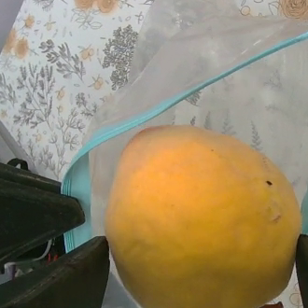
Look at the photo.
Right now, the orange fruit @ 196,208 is 3.4 cm from the gripper tips.
